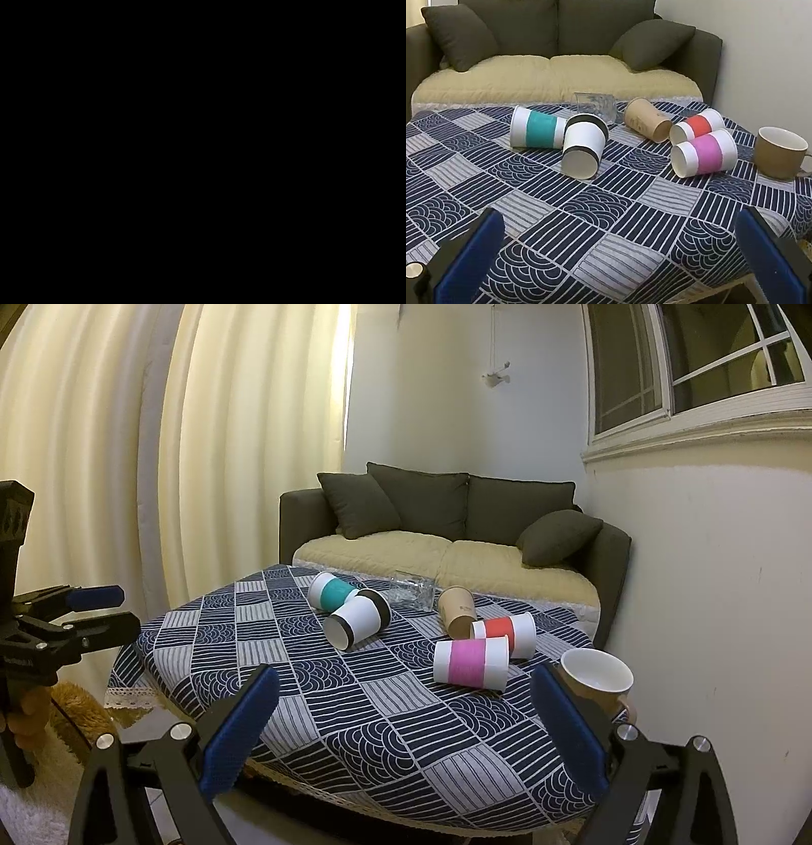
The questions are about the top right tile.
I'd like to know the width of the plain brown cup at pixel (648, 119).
6.2 cm

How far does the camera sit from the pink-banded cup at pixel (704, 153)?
43.6 cm

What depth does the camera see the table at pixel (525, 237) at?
30.1 cm

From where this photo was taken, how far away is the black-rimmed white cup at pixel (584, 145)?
41.6 cm

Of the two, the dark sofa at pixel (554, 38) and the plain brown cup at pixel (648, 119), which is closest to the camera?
the plain brown cup

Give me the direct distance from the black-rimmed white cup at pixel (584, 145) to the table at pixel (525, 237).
16.2 cm

